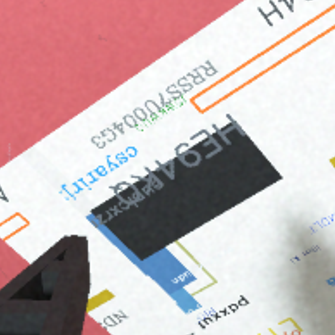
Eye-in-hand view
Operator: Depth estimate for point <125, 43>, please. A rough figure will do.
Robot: 0.29m, roughly.
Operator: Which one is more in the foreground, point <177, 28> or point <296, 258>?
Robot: I'd say point <177, 28>.
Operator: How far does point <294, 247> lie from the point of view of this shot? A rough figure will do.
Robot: Point <294, 247> sits about 0.35m away.
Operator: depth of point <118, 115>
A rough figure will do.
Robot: Maybe 0.31m.
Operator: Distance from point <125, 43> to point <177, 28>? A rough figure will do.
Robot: About 0.02m, straight-line.
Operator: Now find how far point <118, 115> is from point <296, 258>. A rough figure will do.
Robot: About 0.11m apart.
